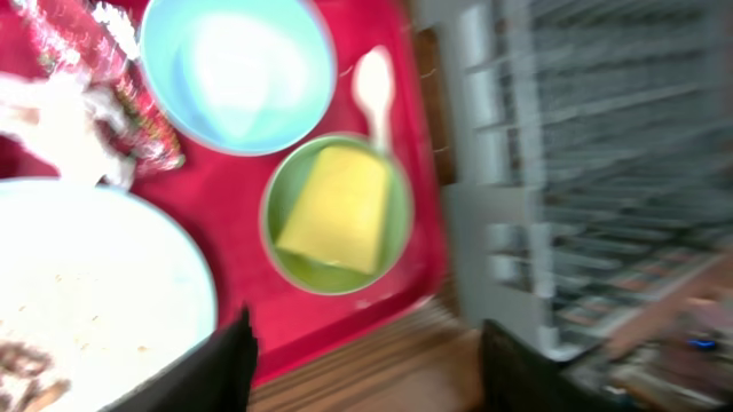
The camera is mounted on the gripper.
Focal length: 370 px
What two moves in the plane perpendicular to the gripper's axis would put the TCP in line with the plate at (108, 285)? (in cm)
left: 17.2 centimeters / down: 8.2 centimeters
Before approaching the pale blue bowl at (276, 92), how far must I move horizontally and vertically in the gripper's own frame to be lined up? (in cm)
left: 6.9 centimeters / up: 2.6 centimeters
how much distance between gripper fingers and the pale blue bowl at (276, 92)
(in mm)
234 millimeters
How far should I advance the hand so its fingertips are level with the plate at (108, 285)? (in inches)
4.9 inches
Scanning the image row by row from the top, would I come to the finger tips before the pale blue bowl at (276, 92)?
no
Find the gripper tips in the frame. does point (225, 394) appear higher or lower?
lower
